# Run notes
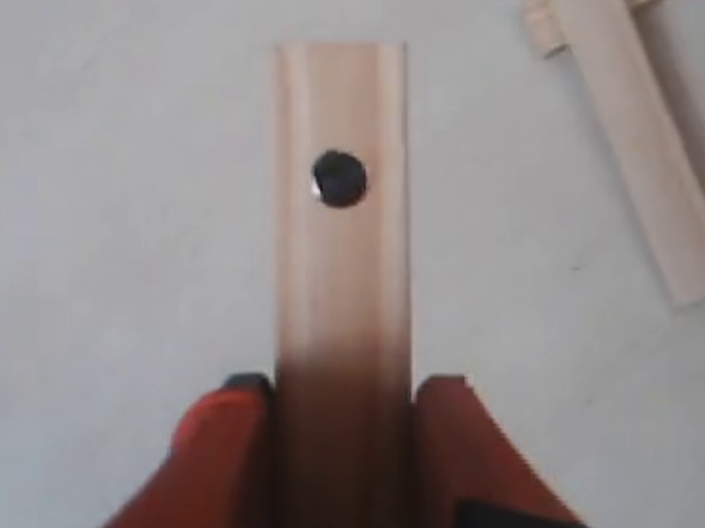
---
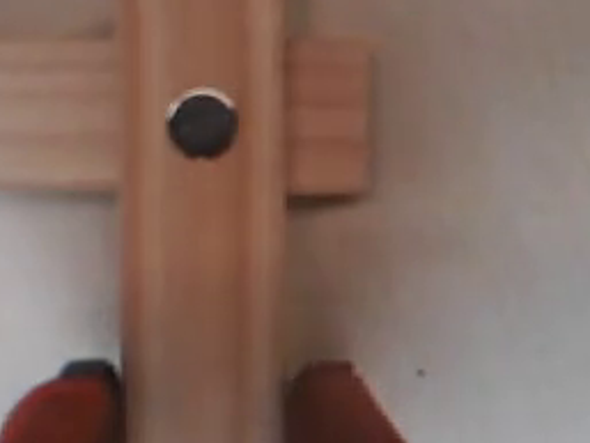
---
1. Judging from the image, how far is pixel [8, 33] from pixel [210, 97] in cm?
3.7 centimeters
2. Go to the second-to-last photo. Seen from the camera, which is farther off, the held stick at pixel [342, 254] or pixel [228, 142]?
My answer is pixel [228, 142].
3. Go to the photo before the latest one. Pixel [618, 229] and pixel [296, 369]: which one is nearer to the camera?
Pixel [296, 369], I think.
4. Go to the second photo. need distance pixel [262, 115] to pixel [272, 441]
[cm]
About 3.3 centimeters.
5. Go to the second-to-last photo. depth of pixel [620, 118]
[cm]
Pixel [620, 118] sits about 26.2 centimeters away.
